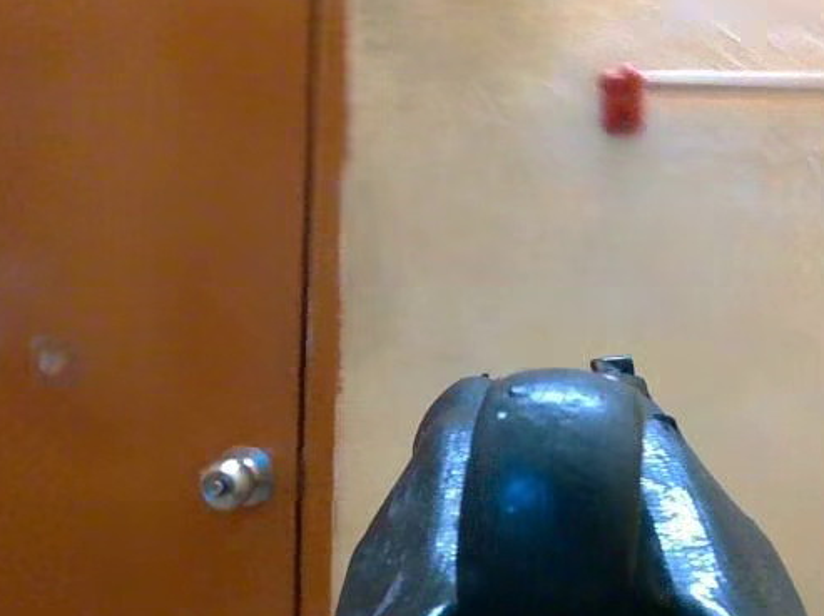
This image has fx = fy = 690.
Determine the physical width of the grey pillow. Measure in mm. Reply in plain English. I can't see the grey pillow here.
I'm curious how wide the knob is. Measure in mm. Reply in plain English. That'd be about 66 mm.
